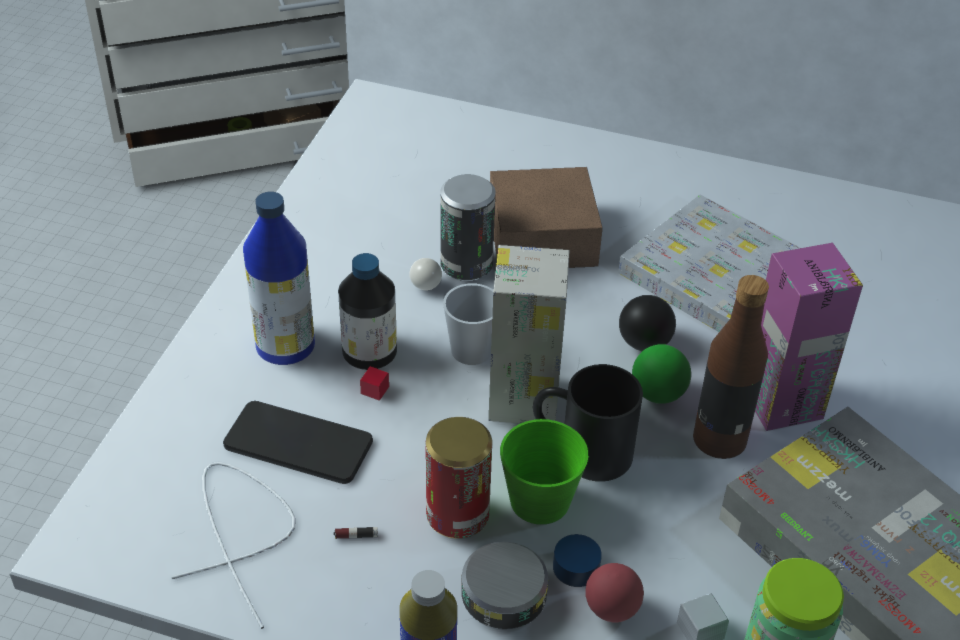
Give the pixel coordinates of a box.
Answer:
(701, 259)

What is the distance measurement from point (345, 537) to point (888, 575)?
1.769ft

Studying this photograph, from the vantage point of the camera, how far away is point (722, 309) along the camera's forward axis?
1.617 metres

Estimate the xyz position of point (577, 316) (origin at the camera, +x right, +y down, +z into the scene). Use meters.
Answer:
(0.118, -0.004, 1.646)

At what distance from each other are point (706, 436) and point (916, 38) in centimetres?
59.4

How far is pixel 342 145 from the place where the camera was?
6.175 ft

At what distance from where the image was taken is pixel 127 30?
8.465ft

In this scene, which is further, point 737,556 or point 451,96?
point 451,96

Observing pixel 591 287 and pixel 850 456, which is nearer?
pixel 850 456

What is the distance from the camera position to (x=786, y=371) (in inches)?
57.24

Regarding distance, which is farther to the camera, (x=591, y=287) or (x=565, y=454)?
(x=591, y=287)

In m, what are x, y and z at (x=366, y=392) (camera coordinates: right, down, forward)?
(-0.129, 0.082, 1.539)

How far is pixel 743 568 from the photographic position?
4.542 ft

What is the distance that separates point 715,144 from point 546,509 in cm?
70.1

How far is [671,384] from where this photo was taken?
150.2cm

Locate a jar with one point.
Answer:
(797, 603)

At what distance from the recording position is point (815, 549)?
4.369 ft

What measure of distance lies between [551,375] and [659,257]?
298 millimetres

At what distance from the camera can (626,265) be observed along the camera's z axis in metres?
1.684
